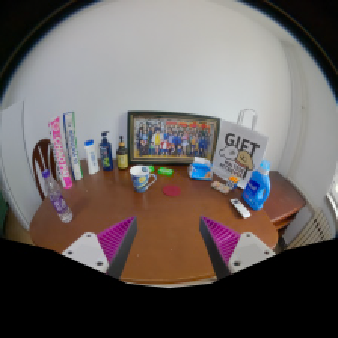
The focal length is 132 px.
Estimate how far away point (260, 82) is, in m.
0.716
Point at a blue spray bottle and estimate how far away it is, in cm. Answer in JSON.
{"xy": [258, 187], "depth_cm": 51.8}
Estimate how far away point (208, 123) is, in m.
0.819
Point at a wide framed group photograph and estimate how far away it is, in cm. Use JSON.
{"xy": [171, 138], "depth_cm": 82.5}
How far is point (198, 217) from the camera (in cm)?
50.4
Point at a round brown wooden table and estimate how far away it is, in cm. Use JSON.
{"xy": [151, 226], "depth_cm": 44.8}
